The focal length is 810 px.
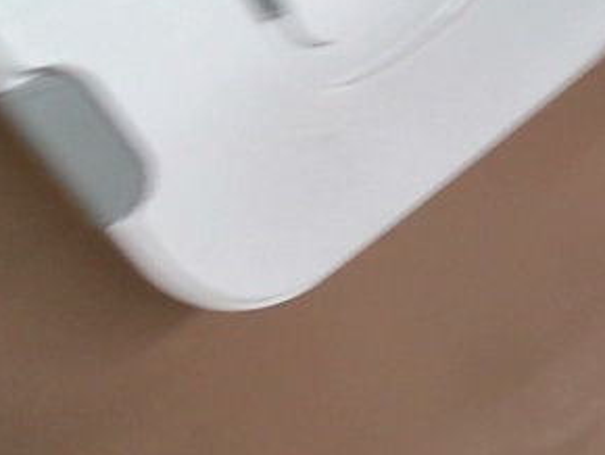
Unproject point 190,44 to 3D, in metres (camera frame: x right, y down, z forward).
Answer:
(-0.045, -0.076, 0.360)

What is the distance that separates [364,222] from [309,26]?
0.319 ft

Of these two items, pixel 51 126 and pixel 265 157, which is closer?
pixel 51 126

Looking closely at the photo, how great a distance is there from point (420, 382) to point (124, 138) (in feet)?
1.186

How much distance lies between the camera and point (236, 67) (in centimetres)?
37.0

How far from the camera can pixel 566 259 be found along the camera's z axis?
0.671 metres

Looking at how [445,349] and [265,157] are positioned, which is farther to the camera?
[445,349]

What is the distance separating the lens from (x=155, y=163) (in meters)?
0.363

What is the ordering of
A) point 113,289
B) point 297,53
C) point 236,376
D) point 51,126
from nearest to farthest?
point 51,126 < point 297,53 < point 113,289 < point 236,376

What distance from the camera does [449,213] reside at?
61.3 centimetres

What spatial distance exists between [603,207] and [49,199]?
0.442 metres

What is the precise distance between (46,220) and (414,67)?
23.8cm

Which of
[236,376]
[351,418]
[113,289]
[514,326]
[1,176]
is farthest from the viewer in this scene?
[514,326]

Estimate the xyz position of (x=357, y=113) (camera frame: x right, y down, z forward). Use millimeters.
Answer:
(28, -54, 397)

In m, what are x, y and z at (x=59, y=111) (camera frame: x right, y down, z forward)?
(-0.095, -0.045, 0.345)

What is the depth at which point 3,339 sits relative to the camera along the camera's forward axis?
50.5cm

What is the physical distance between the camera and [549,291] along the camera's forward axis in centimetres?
67.0

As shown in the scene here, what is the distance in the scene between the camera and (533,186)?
640mm

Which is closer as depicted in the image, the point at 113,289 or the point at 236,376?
the point at 113,289

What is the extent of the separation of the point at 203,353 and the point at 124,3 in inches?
10.73

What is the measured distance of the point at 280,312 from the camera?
0.573 m

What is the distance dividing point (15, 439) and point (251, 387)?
153 millimetres

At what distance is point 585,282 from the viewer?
2.249 feet
